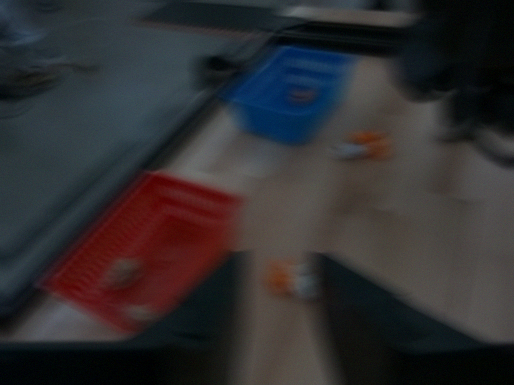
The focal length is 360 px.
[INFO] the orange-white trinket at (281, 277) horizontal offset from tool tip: Right by 2.0 cm
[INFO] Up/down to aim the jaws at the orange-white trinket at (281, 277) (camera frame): Down
